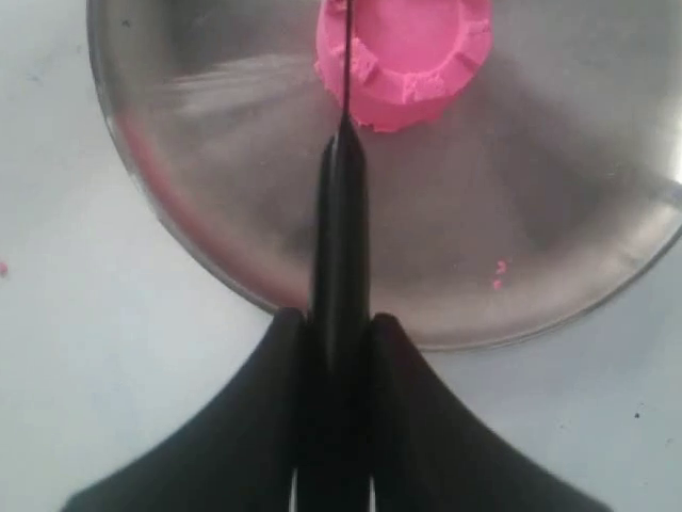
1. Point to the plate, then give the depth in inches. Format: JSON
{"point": [497, 273], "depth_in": 8.5}
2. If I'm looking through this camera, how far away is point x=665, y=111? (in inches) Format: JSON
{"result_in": 8.7}
